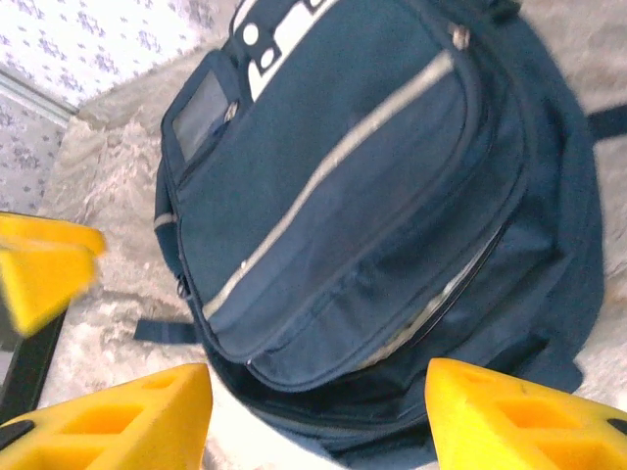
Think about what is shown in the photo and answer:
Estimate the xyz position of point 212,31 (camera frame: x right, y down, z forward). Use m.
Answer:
(-0.162, -0.317, 0.593)

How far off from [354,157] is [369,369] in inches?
5.19

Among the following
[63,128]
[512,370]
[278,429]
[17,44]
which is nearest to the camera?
[512,370]

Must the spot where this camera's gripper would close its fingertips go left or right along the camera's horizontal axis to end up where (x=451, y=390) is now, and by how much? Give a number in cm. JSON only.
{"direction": "right", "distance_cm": 2.7}

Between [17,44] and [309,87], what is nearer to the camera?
[309,87]

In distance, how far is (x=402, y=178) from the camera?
196mm

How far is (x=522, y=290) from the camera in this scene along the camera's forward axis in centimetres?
20.4

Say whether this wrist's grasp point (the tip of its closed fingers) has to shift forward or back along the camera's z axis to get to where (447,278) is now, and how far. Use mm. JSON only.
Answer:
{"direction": "forward", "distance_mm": 99}

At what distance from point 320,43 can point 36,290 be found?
22.6 centimetres

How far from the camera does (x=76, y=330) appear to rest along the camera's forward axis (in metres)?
0.514

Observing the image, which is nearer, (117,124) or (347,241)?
(347,241)

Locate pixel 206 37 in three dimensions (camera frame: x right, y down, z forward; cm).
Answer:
(-17.4, -31.3, 60.4)

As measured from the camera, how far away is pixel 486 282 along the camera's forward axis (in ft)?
0.699

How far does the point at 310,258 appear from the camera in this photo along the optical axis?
224mm

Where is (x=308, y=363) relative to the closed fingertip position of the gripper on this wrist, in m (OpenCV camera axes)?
(-0.005, 0.041, 0.132)

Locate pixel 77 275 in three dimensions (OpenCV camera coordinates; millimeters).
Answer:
(-125, 22, 200)

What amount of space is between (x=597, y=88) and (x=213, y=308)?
12.96 inches

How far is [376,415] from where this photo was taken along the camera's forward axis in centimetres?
22.0

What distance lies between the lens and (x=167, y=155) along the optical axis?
387 mm

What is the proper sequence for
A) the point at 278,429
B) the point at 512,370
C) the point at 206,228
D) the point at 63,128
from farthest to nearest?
the point at 63,128 → the point at 206,228 → the point at 278,429 → the point at 512,370

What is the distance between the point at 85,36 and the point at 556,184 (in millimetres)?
716

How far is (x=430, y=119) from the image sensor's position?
19.5 cm

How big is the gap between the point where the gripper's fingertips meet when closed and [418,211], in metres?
0.121

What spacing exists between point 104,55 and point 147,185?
0.290 metres

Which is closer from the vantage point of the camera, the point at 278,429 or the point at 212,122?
the point at 278,429

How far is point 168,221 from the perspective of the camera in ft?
1.236

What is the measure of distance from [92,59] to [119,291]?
0.438 meters
